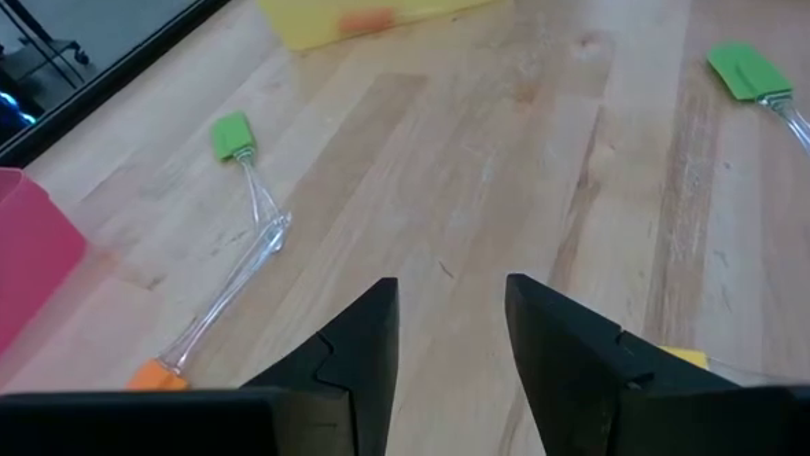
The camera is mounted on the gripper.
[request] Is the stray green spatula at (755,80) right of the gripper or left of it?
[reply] right
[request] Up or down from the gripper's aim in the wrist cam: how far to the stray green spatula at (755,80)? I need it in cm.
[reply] 3.9 centimetres up
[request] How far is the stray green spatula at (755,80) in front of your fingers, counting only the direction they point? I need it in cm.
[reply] roughly 21.1 centimetres
